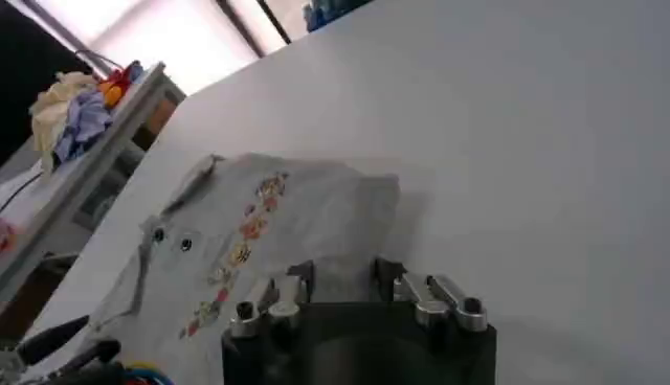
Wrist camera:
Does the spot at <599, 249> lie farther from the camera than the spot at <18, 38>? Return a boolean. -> False
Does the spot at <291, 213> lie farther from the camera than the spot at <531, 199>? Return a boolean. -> True
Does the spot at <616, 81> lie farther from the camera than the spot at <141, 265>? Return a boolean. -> False
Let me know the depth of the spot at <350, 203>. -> Roughly 241 mm.
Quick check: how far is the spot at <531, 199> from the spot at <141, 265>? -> Roughly 347 mm.
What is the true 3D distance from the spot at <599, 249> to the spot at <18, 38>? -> Roughly 1611 mm.
